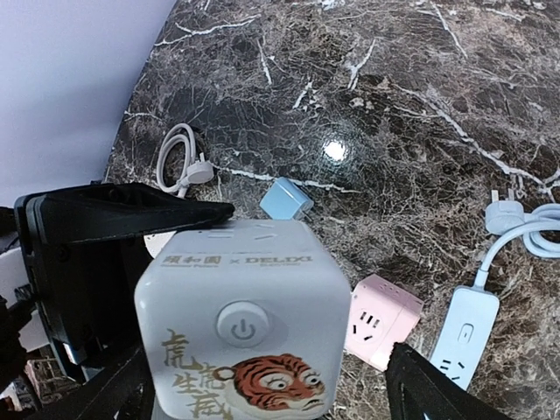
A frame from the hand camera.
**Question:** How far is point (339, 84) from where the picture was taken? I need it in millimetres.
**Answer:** 315 millimetres

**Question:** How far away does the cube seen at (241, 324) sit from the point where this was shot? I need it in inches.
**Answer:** 2.7 inches

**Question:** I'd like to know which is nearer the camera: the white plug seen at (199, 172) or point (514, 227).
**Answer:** point (514, 227)

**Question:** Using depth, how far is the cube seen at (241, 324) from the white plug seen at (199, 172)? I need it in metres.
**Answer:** 0.340 metres

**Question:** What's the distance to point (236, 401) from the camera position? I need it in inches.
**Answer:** 3.0 inches

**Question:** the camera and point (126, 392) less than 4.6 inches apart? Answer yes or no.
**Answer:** yes

